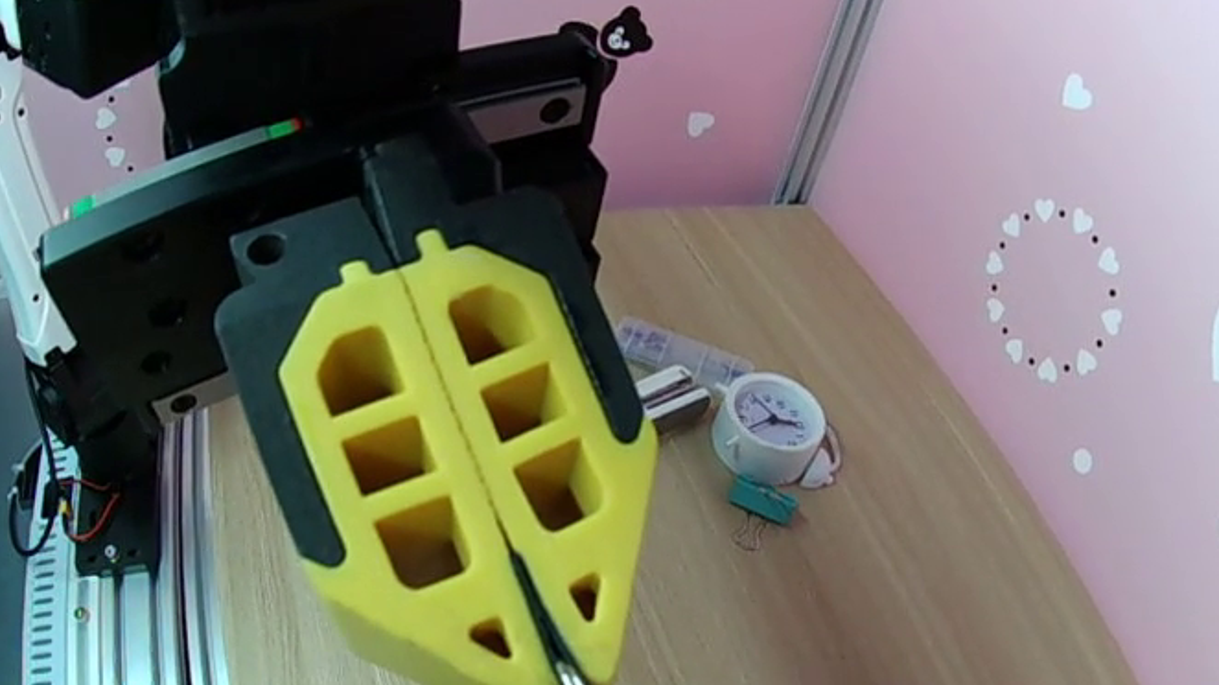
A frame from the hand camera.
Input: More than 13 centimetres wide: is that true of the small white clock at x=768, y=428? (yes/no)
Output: no
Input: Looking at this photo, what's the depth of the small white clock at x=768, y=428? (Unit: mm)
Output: 616 millimetres
